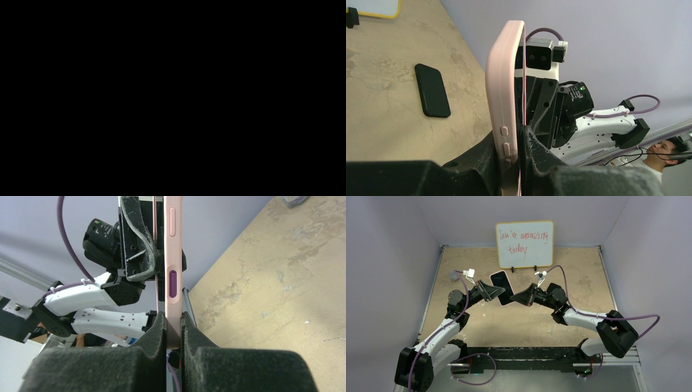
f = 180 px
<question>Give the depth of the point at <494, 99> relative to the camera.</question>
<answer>Roughly 8.9 cm</answer>
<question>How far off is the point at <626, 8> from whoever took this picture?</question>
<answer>Roughly 65.0 cm</answer>
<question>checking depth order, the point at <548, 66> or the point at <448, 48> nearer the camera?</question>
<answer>The point at <548, 66></answer>
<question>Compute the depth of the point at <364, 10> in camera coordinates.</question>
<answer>Roughly 36.5 cm</answer>
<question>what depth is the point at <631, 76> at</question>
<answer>Roughly 71.0 cm</answer>
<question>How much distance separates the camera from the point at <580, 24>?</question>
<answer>Roughly 69.8 cm</answer>
